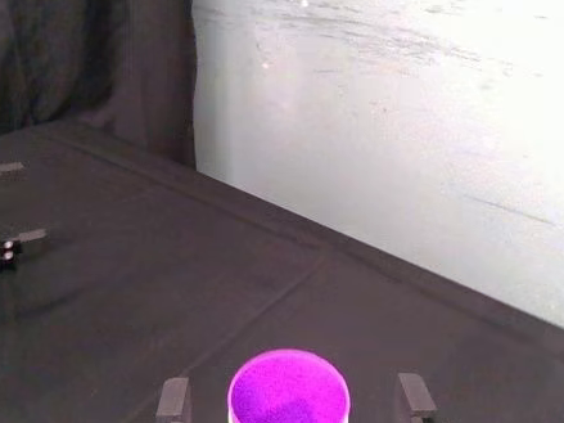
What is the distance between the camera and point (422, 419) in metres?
0.158

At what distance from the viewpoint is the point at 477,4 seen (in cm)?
63.6

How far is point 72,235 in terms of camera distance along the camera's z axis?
1.826 ft

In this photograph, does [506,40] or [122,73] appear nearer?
[506,40]

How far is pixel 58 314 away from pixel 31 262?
0.317ft

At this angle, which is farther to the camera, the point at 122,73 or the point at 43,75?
the point at 122,73

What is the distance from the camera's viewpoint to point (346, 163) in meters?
0.863

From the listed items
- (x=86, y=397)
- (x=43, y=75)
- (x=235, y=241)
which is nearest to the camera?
(x=86, y=397)

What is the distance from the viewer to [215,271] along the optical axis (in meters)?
0.504

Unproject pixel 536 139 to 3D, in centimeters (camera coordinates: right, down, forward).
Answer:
(31.7, -8.9, 64.6)

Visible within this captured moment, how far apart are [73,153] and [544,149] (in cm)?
64.4

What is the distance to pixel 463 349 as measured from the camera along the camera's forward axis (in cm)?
41.8

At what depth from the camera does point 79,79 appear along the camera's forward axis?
2.783 feet

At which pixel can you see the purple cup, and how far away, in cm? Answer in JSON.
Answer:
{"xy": [290, 404], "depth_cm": 28.4}

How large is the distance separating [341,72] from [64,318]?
0.557 meters

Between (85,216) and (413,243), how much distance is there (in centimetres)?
50.9

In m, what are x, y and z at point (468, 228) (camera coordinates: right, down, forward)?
(0.274, 0.025, 0.756)

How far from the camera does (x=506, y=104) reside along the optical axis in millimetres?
655
